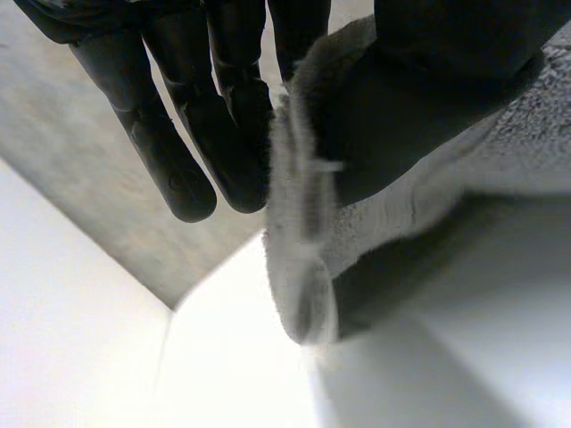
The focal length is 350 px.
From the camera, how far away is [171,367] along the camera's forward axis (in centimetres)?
46.4

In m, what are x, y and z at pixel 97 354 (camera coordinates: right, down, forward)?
(-0.231, 0.169, 0.425)

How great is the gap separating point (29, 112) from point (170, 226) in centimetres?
27.2

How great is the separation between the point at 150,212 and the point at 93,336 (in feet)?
0.76

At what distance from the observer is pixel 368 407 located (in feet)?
0.71

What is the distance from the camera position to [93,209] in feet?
1.94

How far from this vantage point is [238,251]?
656 millimetres

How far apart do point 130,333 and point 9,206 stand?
248mm

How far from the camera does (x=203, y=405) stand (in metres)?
0.35

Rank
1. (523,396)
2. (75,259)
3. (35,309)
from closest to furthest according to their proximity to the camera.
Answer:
(523,396), (35,309), (75,259)

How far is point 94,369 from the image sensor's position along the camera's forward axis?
0.40 m

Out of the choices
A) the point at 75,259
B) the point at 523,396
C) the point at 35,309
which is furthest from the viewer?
the point at 75,259

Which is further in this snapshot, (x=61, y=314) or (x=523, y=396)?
(x=61, y=314)

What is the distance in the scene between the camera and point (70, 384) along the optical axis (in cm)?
36.9

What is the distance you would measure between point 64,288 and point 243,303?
23.9cm

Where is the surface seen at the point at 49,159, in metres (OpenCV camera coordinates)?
(-0.379, -0.093, 0.555)

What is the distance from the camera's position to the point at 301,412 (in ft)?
0.83

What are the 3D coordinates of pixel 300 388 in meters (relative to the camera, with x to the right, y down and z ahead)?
(0.011, 0.133, 0.271)

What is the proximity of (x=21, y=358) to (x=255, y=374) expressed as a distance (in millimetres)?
240

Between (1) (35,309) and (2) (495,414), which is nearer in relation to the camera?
(2) (495,414)

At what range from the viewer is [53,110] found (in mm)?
535

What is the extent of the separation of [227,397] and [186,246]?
1.162 ft

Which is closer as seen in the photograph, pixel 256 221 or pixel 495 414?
pixel 495 414
